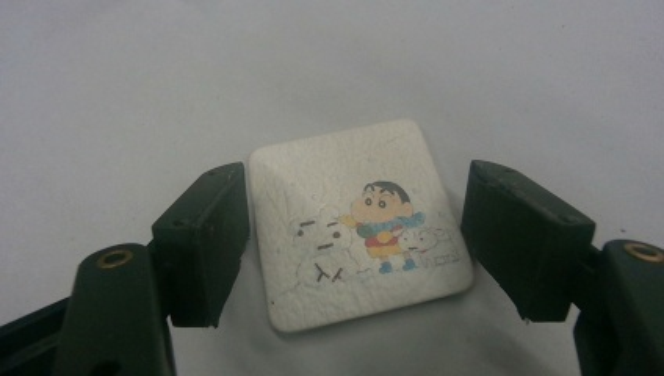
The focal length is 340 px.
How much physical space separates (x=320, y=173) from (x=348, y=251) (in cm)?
2.6

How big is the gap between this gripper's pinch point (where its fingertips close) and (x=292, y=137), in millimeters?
33

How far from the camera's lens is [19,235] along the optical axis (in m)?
0.105

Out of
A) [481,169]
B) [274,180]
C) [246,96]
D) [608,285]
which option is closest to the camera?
[608,285]

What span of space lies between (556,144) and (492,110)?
0.078ft

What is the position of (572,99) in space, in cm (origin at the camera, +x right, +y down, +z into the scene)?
(8.6, -3.2, 12.1)

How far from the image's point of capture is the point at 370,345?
90 mm

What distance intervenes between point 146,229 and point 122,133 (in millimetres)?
39

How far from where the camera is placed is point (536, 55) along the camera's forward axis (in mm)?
129

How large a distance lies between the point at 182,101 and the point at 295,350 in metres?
0.094

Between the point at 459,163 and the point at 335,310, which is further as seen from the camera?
the point at 459,163

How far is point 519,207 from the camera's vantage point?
69 mm

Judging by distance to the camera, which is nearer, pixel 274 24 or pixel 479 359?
pixel 479 359

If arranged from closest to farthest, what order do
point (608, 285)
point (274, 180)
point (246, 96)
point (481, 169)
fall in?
point (608, 285) → point (481, 169) → point (274, 180) → point (246, 96)

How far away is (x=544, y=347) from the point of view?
0.089 metres

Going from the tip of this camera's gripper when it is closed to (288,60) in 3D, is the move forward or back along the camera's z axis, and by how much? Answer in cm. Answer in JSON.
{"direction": "forward", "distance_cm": 1.8}

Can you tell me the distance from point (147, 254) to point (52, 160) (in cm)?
8.4

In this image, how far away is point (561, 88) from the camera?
12.3 centimetres

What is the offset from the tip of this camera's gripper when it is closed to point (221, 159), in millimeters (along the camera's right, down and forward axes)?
(-46, -16, 2)

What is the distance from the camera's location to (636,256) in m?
0.060

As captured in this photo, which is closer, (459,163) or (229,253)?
(229,253)

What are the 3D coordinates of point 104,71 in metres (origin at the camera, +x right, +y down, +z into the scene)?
(-0.088, -0.045, 0.131)

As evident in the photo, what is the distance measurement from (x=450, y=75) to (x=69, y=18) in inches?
6.25

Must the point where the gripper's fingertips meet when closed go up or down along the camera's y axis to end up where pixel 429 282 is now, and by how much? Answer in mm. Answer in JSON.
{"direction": "down", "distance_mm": 19}

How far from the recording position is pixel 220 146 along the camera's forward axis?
0.381 ft

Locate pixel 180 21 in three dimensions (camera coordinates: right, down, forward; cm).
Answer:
(-6.3, -6.9, 14.1)

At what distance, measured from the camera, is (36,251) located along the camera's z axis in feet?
0.337
